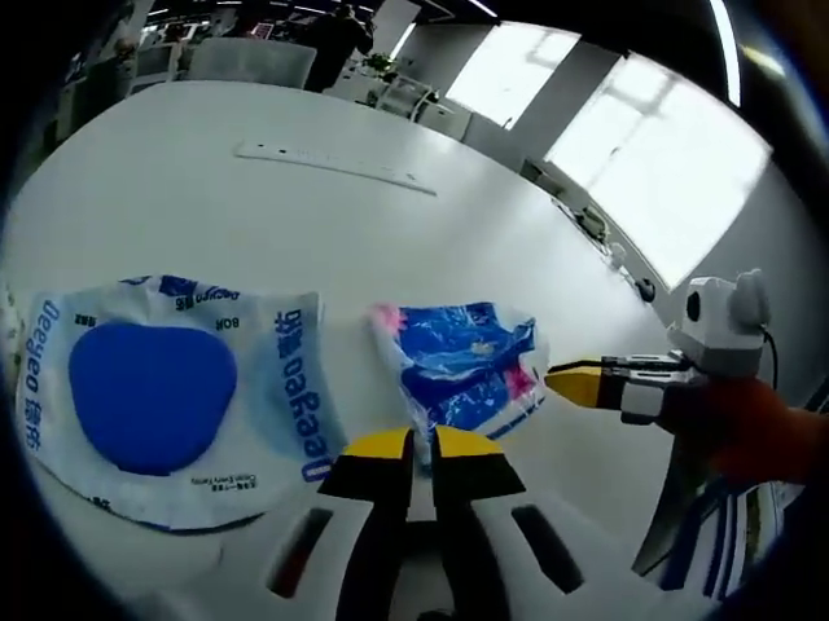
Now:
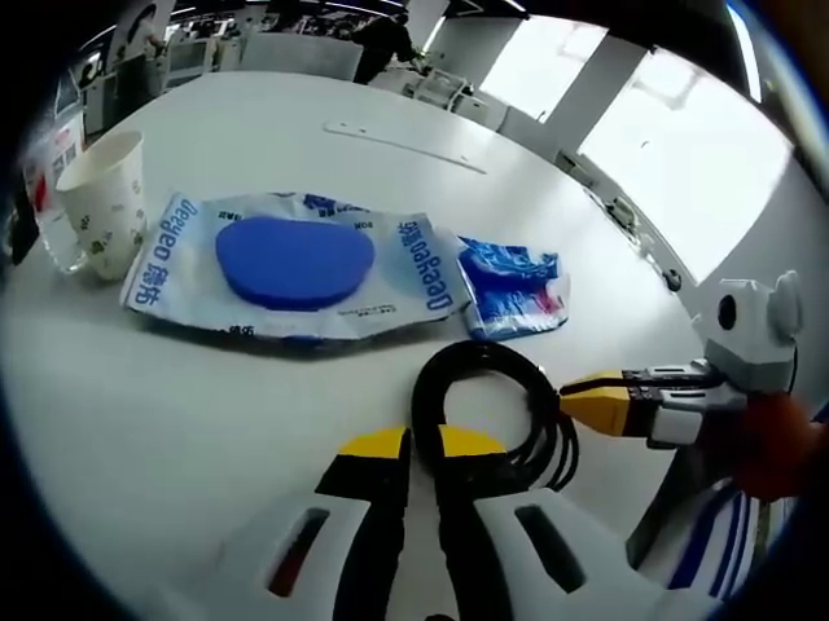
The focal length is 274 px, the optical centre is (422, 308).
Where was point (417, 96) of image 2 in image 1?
[380, 104]
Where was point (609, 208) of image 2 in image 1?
[578, 219]
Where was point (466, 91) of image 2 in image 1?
[432, 98]
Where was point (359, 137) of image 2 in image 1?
[275, 161]
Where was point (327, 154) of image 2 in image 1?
[222, 192]
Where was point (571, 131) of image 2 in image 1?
[538, 138]
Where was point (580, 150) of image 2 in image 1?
[548, 157]
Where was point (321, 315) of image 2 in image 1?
[174, 483]
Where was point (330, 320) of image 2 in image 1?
[183, 494]
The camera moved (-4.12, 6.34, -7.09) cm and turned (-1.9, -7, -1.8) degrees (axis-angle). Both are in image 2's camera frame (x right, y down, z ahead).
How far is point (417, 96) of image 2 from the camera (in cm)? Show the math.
Match in image 1: (380, 104)
Lens distortion: too large to triangulate
Depth ≈ 242.4 cm
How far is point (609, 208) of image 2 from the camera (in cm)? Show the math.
Match in image 1: (578, 219)
Lens distortion: too large to triangulate
Depth ≈ 119.4 cm
